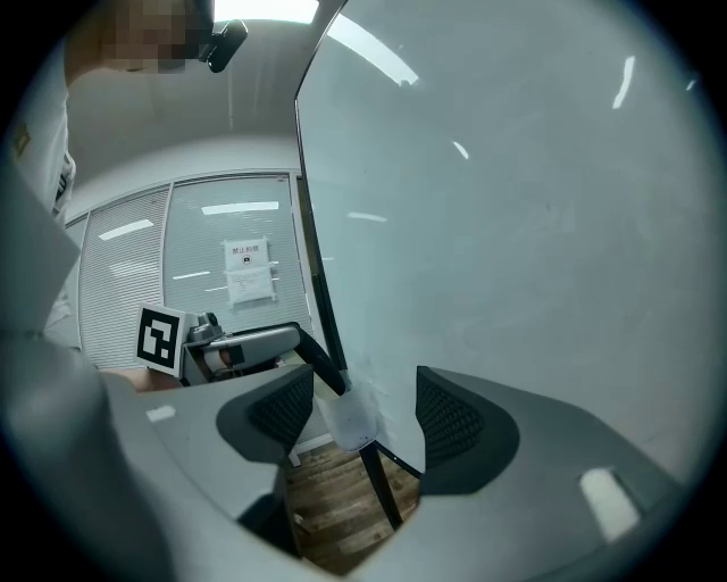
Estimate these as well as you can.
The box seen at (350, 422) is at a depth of 18.9 cm.
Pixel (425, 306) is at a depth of 13.2 cm.
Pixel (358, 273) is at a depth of 20.5 cm.
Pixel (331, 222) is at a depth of 24.4 cm.
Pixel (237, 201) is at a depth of 115.8 cm.
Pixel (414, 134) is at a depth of 10.7 cm.
